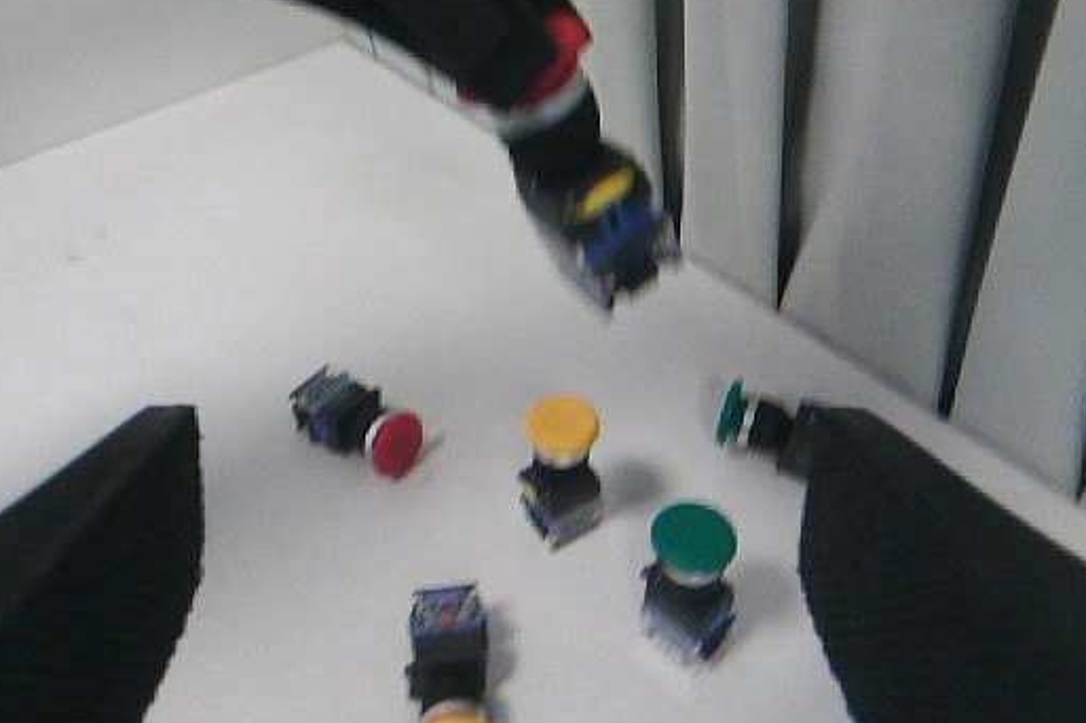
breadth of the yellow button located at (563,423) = 36 mm
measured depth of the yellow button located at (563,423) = 521 mm
